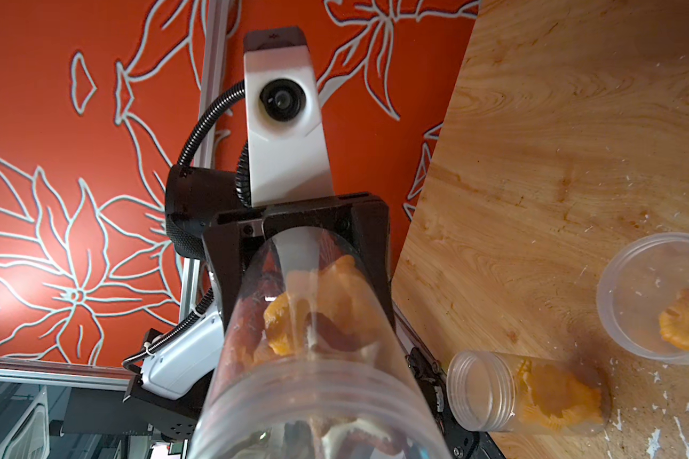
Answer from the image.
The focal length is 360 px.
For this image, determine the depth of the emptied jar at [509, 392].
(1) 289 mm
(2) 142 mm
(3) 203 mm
(1)
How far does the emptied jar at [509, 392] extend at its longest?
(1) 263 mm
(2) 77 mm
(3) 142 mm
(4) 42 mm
(3)
